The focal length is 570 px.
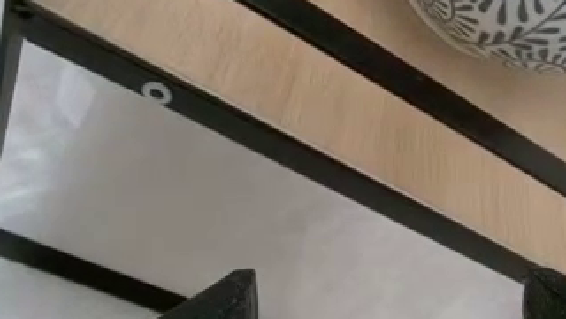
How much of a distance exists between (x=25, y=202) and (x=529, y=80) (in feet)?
0.640

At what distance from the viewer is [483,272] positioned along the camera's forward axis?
0.187 metres

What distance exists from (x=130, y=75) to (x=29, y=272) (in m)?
0.149

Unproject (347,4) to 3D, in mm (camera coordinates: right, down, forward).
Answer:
(21, -49, 184)

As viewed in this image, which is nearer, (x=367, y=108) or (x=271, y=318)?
(x=367, y=108)

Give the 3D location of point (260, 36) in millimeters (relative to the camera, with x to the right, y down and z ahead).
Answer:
(-6, -33, 159)

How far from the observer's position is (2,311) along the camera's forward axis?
24.0 cm

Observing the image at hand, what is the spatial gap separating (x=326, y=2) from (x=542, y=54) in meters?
0.067

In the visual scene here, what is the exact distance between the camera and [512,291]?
195mm

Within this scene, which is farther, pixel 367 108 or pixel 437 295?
pixel 437 295

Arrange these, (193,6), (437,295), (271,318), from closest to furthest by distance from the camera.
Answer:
(193,6), (437,295), (271,318)

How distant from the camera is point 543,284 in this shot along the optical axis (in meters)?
0.092

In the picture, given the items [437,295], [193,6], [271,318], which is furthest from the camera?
[271,318]

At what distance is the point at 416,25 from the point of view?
19.7 cm

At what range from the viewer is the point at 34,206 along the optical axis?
0.220 meters

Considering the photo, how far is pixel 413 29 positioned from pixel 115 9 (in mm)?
100

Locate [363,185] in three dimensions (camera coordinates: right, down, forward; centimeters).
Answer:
(2.3, 0.7, 16.0)

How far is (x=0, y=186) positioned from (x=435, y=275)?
0.155 meters

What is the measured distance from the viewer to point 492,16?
15.8 cm

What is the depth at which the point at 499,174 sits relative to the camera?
181 millimetres

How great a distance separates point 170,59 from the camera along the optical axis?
0.141 metres

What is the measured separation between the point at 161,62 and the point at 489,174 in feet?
0.348

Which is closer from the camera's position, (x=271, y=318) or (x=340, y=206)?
(x=340, y=206)
